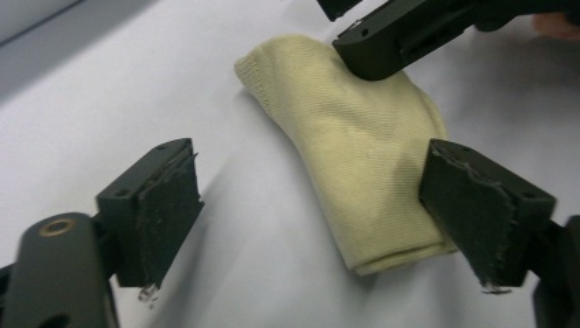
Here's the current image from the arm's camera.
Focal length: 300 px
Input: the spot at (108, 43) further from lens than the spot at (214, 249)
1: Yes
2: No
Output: 1
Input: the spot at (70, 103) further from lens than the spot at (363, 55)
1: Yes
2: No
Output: 1
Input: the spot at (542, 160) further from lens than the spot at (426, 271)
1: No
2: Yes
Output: 2
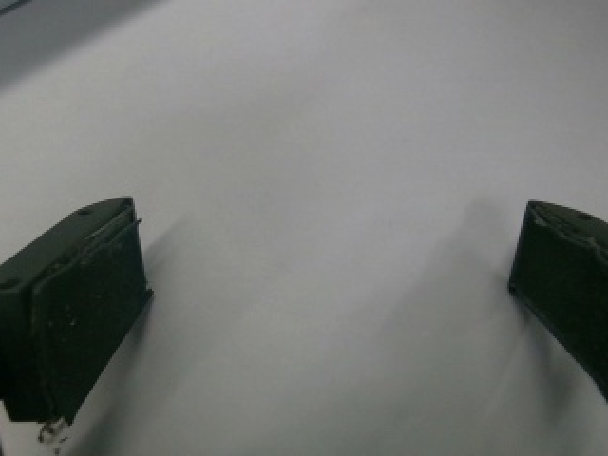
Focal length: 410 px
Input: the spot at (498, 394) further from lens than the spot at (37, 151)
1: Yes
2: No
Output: 2
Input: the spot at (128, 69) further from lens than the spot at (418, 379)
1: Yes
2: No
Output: 1
